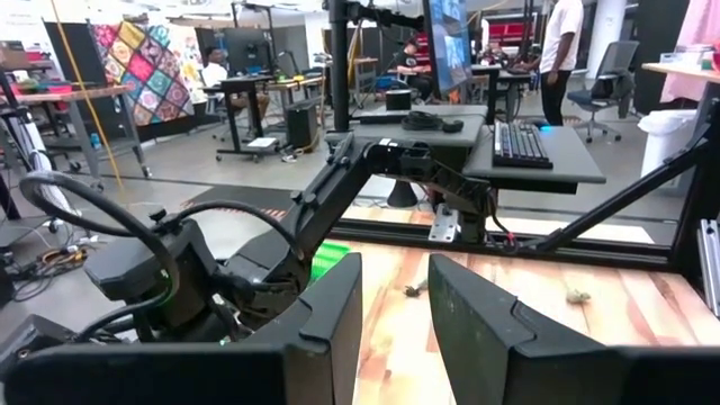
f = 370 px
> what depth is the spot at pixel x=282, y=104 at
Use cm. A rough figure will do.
approximately 481 centimetres
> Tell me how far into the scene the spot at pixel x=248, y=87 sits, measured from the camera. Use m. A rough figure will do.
approximately 4.09 metres
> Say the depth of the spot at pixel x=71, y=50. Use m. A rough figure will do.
approximately 3.90 metres
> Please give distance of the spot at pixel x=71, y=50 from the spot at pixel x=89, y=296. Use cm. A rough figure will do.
approximately 322 centimetres
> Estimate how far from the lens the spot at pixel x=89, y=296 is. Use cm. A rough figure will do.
approximately 214 centimetres
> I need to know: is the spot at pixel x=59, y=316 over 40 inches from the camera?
yes
